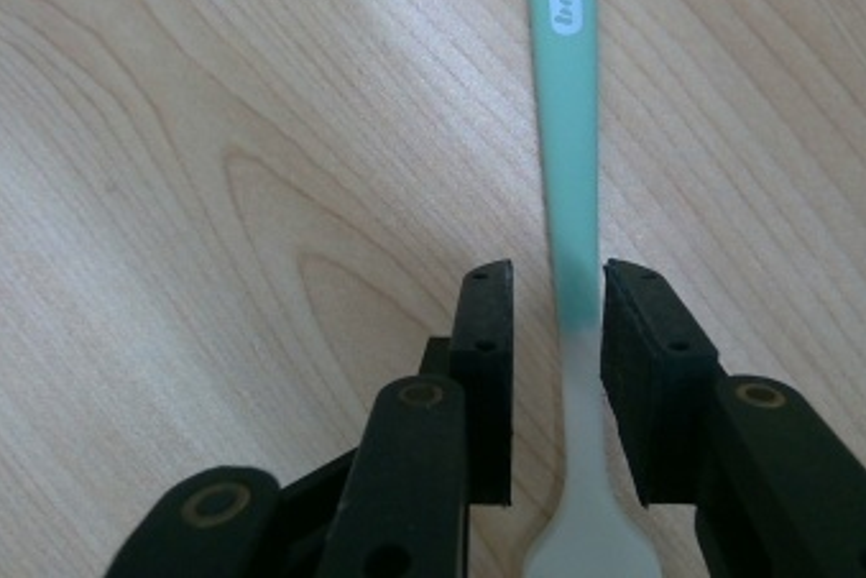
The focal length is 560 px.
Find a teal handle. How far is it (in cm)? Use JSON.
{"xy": [568, 113], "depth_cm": 12.5}
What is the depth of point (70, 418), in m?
0.12
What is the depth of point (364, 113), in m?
0.13
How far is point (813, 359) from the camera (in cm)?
13.2
